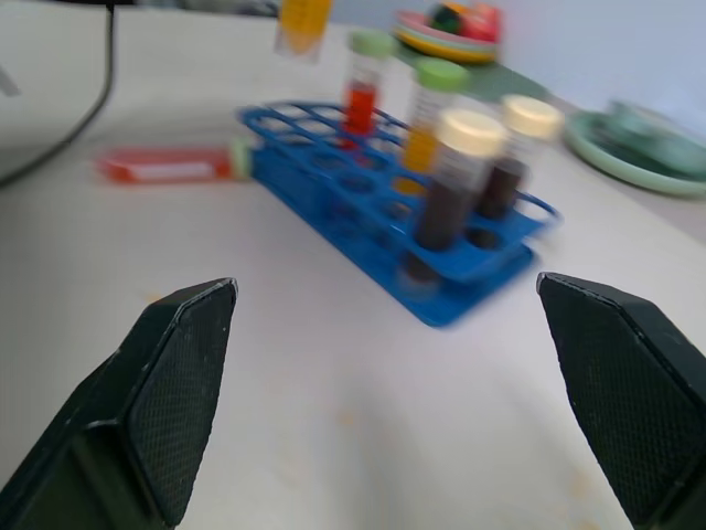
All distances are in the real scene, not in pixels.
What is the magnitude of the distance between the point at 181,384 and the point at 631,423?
7.3 cm

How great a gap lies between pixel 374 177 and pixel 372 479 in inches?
8.19

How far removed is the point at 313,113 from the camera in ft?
1.312

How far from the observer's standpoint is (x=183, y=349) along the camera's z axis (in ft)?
0.236

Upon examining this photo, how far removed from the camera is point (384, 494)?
187mm

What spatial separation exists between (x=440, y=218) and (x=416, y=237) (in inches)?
0.84

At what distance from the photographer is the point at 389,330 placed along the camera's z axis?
0.877 feet

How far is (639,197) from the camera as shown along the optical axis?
19.40 inches

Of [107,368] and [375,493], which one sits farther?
[375,493]

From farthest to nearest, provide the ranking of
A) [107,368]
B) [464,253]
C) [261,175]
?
[261,175], [464,253], [107,368]

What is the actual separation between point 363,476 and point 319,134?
27.7 centimetres

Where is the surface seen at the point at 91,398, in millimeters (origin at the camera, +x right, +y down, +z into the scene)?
(-35, 18, 58)

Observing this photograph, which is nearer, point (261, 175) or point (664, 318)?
point (664, 318)

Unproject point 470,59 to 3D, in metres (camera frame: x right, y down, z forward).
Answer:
(0.221, -0.365, 0.770)

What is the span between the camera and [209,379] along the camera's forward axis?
0.083m

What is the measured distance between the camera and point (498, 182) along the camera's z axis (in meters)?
0.278

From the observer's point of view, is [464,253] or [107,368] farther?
[464,253]

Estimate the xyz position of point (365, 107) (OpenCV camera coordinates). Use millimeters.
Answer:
(16, -131, 366)

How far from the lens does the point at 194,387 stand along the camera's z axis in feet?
0.248

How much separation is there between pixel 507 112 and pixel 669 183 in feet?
1.162

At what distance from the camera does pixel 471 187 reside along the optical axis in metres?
0.238

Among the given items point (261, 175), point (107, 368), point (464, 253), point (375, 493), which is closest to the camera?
point (107, 368)
